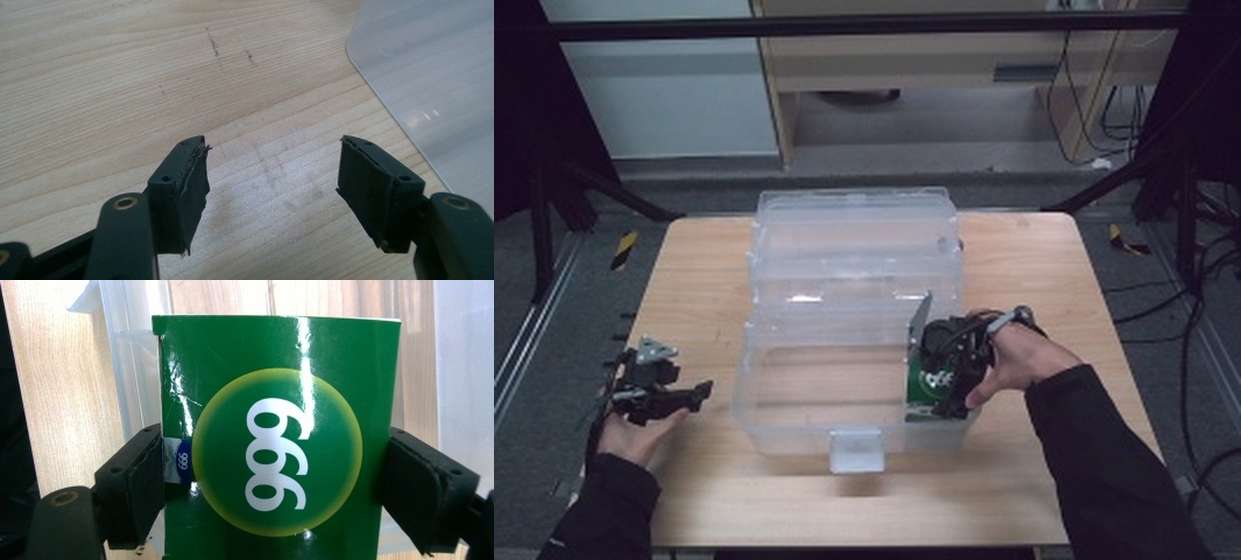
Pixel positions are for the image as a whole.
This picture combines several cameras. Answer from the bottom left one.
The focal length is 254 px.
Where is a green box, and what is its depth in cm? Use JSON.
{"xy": [279, 442], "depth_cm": 7.6}
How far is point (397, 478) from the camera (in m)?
0.077
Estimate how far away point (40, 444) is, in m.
0.190
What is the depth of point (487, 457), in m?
0.216
